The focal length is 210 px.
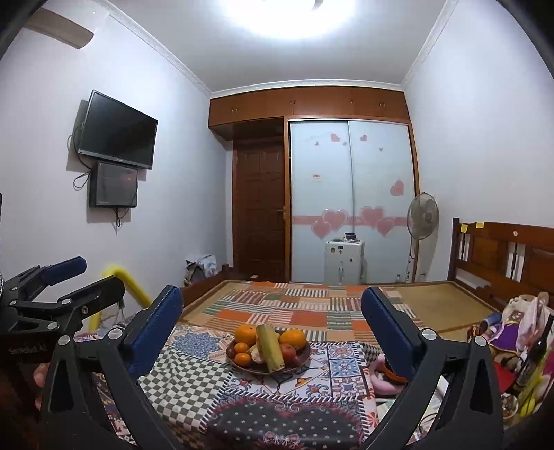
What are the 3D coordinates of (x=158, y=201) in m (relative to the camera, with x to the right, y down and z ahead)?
(-0.995, -0.247, 1.704)

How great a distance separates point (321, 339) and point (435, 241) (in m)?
1.68

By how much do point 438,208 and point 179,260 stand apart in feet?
8.64

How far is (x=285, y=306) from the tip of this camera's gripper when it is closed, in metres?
1.13

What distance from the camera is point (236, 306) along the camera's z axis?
3.872 feet

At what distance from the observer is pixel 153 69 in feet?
4.36

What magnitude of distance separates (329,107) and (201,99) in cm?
159.3

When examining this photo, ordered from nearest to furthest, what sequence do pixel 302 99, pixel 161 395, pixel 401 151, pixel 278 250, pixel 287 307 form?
pixel 161 395 → pixel 287 307 → pixel 401 151 → pixel 302 99 → pixel 278 250

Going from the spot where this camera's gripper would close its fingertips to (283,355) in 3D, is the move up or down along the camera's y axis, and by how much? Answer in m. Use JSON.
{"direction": "down", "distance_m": 0.226}

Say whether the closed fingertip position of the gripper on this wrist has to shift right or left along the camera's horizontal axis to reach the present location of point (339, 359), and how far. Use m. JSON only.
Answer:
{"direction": "right", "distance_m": 0.161}

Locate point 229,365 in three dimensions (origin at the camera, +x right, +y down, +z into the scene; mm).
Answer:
(-93, 308, 410)

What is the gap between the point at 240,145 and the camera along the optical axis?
10.166 ft

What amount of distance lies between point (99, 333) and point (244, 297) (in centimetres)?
92.4

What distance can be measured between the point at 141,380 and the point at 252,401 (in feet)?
0.77

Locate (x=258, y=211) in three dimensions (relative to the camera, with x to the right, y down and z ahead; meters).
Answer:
(-0.173, -0.261, 3.071)

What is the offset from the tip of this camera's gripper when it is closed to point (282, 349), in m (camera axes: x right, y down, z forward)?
(0.025, 0.218, 0.276)

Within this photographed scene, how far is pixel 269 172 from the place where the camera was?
3.00 m

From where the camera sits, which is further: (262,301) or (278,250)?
(278,250)

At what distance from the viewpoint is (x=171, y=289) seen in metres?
0.10

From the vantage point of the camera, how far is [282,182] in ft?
9.72

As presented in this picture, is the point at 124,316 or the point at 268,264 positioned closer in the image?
the point at 124,316

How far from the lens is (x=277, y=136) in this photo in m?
2.94

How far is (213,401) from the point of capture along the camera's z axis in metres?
0.29

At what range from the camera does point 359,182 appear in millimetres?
2185

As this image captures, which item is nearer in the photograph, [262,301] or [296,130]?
[262,301]

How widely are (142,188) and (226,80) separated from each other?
1.74 metres

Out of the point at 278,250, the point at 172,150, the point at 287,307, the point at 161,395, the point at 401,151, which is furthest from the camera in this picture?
the point at 278,250
